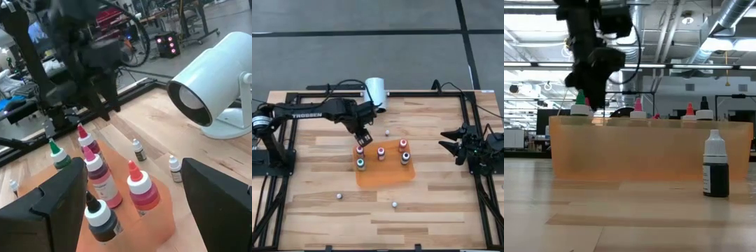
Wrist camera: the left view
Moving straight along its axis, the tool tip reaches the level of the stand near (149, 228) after 4.6 in.
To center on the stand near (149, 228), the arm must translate right.
